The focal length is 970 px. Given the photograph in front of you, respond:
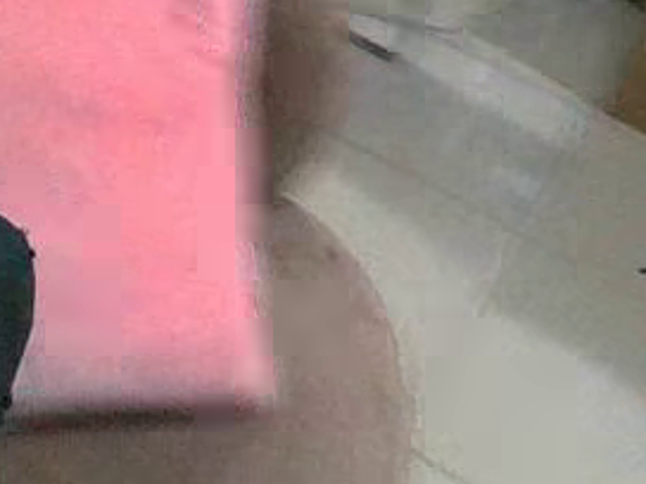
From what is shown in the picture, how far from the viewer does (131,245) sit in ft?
1.69

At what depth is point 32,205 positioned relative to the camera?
0.48 metres

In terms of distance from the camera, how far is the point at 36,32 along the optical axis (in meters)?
0.47

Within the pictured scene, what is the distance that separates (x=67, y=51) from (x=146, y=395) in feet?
0.66

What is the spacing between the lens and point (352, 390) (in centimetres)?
70.7

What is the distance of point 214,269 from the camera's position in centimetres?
55.2

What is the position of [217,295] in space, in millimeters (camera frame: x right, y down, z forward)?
(-61, 30, 558)

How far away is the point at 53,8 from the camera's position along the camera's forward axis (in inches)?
18.36

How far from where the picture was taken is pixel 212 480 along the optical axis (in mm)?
595

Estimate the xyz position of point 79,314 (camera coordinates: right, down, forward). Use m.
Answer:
(-0.130, 0.038, 0.512)

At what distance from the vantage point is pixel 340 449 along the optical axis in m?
0.66

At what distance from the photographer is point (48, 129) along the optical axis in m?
0.48

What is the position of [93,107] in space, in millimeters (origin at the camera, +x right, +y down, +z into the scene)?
(-117, -68, 483)
